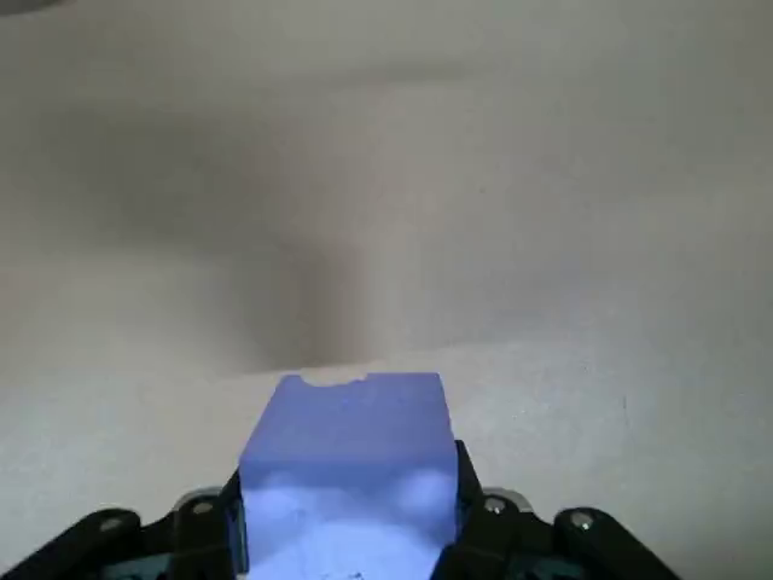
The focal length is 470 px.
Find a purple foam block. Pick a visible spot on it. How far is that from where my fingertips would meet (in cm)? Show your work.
Where the fingertips would meet: at (362, 456), depth ≈ 15.6 cm
Purple foam block: at (347, 465), depth ≈ 11.5 cm
Forward = object depth - fingertip depth = 11.5 - 15.6 = -4.1 cm
Right of the fingertips ≈ -0.2 cm
Down from the fingertips ≈ -1.2 cm
Distance = sqrt(forward^2 + right^2 + down^2) = sqrt((-4.1)^2 + (-0.2)^2 + (-1.2)^2) = 4.3 cm
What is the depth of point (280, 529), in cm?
11.5
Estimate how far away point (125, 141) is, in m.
0.214
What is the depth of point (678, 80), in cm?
23.1
